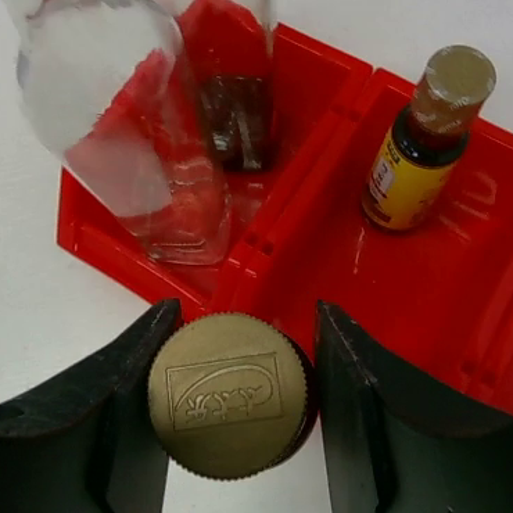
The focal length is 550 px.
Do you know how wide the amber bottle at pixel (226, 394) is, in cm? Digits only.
2.6
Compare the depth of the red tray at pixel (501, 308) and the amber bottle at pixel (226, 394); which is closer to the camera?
amber bottle
